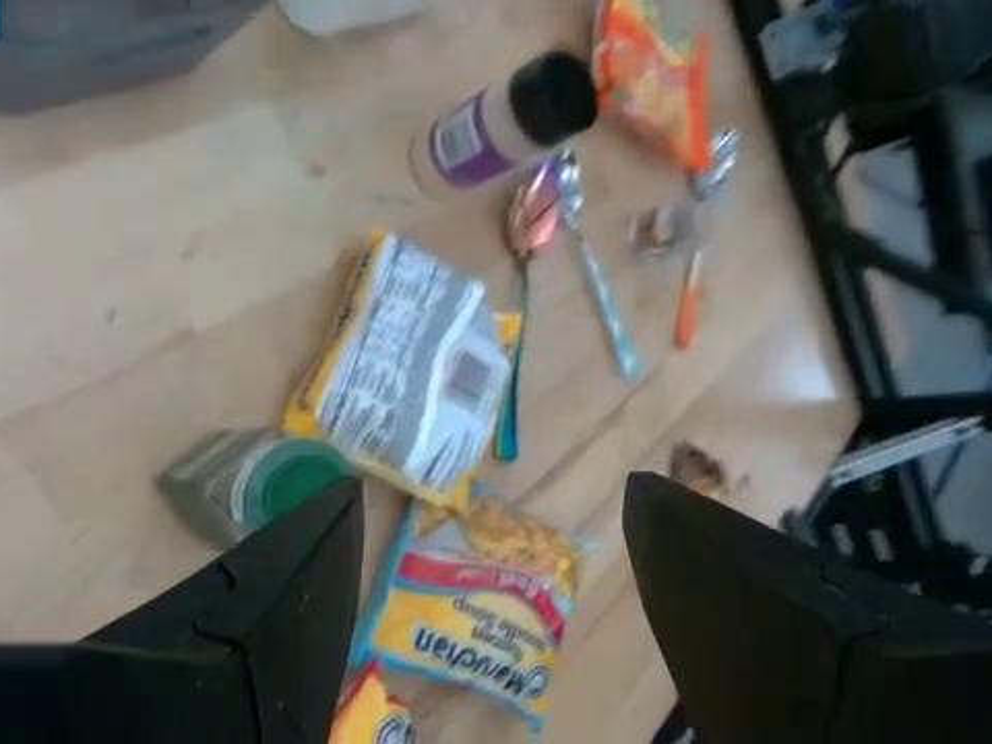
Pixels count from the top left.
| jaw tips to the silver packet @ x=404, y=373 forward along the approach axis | 23.0 cm |
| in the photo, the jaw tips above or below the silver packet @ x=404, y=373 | Below |
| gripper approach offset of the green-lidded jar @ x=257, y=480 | 10.7 cm |
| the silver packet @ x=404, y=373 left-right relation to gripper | Left |
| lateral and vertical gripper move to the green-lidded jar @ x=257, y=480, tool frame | Left 6.9 cm; down 5.6 cm |
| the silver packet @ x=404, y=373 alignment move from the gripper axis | Left 2.3 cm; down 6.0 cm |
